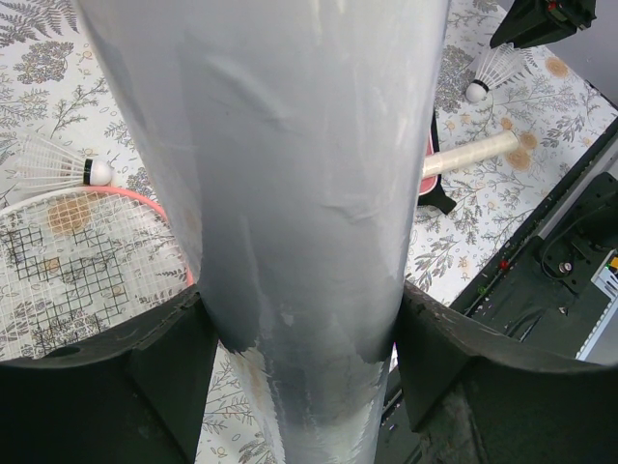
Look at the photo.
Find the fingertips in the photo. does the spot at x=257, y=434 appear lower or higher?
The spot at x=257, y=434 is lower in the photo.

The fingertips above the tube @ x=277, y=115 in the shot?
No.

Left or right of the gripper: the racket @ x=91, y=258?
Looks like left.

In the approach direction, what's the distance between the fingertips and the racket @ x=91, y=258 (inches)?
Approximately 5.4 inches.

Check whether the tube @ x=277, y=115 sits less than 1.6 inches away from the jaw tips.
no

